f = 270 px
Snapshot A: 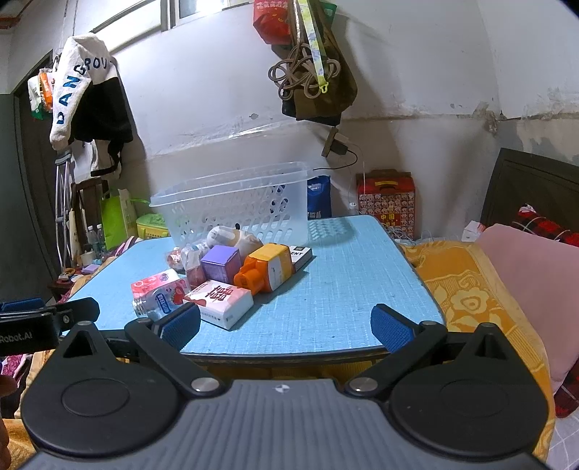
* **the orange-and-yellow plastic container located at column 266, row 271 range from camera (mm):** 321
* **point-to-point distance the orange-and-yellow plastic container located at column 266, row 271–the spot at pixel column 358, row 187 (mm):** 940
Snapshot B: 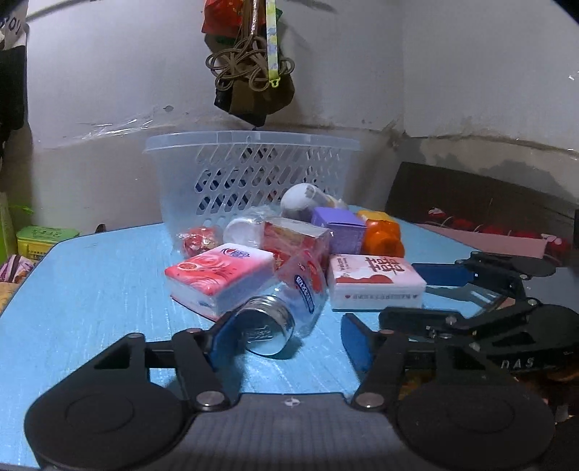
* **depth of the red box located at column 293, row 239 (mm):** 211
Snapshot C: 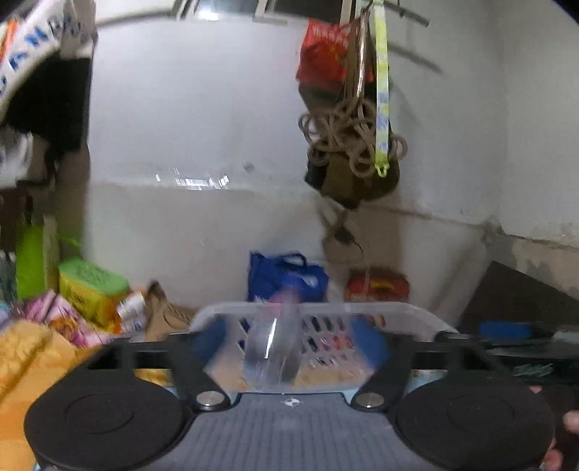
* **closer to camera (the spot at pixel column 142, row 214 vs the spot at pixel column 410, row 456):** spot at pixel column 410, row 456
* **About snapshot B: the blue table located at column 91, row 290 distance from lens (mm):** 199
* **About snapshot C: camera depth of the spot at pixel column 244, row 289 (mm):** 966
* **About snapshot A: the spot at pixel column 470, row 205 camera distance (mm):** 1099
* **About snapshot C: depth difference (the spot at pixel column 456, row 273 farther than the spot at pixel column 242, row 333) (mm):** 806
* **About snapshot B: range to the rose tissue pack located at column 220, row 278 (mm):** 174
